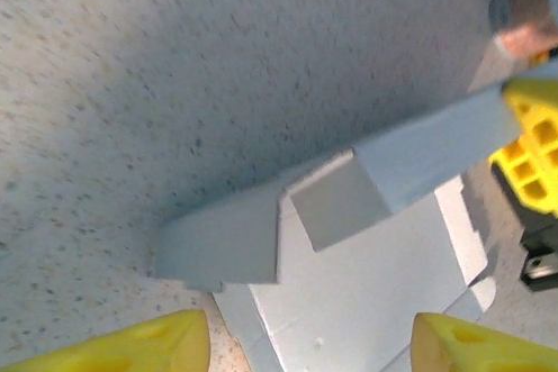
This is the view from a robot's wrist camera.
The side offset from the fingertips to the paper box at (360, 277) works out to 3.6 cm to the right.
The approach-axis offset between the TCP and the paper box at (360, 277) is 17.9 cm.
